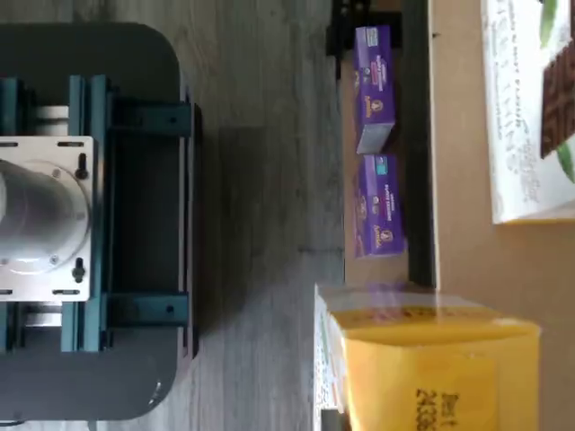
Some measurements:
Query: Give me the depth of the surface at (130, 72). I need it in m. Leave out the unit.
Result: 0.703
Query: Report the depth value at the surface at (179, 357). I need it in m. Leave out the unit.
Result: 0.676
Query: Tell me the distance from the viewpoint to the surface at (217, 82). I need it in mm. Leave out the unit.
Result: 1043
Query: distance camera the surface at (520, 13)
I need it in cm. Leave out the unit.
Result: 24.0
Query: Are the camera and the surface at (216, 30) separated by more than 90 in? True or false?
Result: False.
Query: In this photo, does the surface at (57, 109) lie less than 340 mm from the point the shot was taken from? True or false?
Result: False.
